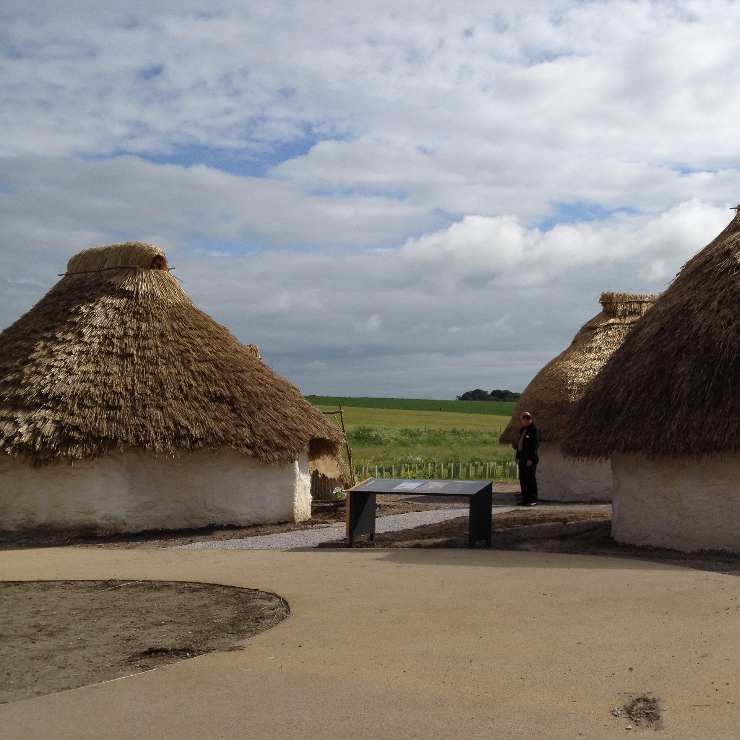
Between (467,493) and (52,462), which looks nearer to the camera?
(467,493)

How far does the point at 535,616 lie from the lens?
256 inches

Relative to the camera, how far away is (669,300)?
1164 cm

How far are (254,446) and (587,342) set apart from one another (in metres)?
9.71

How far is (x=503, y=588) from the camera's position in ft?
24.8

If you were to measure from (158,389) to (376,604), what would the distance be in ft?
24.3

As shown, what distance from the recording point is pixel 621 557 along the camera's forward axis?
9531 millimetres

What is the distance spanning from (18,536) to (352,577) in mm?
6819

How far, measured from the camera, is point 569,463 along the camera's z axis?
1811 centimetres

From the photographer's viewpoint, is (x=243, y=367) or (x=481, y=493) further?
(x=243, y=367)

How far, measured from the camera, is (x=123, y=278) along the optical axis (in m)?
15.4

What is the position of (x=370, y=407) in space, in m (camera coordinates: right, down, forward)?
(0.03, 3.26, 71.31)

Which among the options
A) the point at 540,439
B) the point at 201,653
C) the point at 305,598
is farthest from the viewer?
the point at 540,439

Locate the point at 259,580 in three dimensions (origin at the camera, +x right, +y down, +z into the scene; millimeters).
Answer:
(-1131, 2166, 8430)

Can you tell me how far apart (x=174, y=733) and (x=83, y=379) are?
9.77 m

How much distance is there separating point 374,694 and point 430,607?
2206mm

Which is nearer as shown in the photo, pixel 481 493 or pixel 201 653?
pixel 201 653

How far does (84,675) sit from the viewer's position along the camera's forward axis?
5520mm

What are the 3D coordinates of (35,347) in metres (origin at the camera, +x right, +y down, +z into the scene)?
(-5.71, -0.38, 14.02)

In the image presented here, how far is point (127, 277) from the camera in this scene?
1541 cm

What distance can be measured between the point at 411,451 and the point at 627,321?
16.2 meters

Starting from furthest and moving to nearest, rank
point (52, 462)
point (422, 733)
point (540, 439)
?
point (540, 439) → point (52, 462) → point (422, 733)

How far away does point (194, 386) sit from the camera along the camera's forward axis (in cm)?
1376
